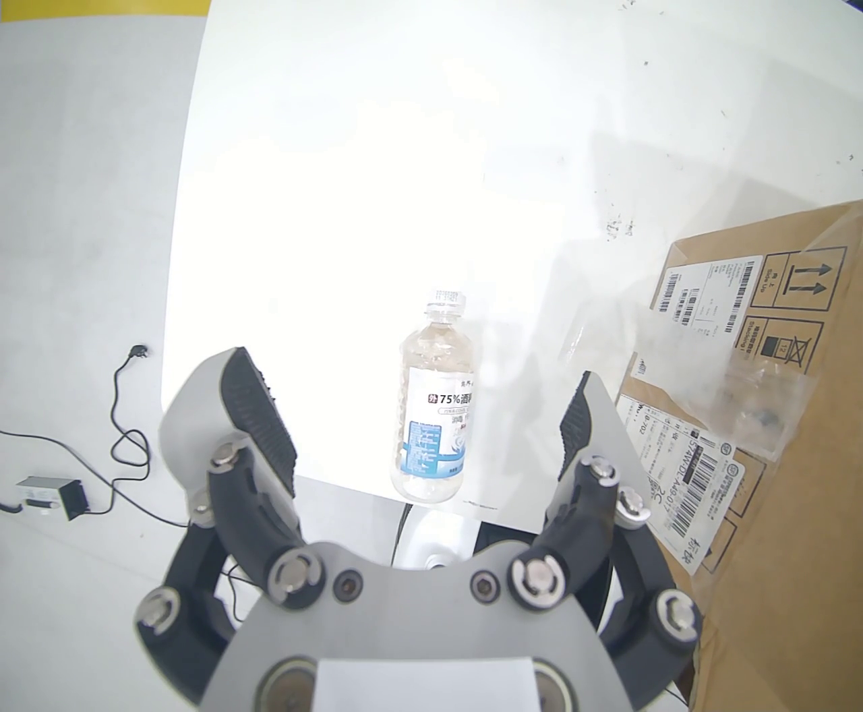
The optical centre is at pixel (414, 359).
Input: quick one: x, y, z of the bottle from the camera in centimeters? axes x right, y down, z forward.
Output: (1.3, 2.6, 25.4)
